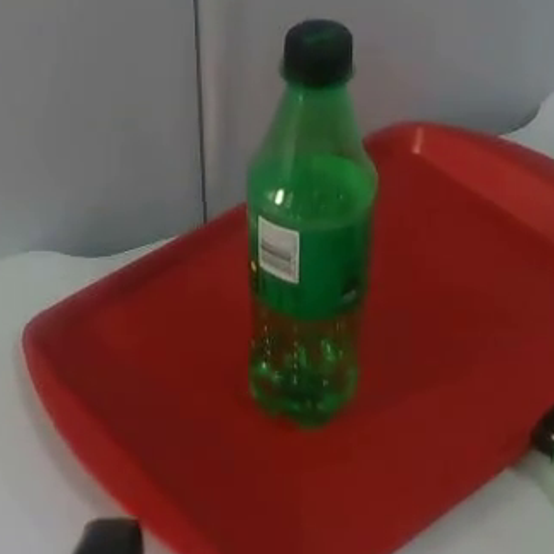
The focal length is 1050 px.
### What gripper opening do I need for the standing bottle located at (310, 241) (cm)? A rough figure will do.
6 cm.

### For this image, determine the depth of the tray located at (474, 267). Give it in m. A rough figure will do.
0.69 m.

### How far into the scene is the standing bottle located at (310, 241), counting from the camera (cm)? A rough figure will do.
49 cm.

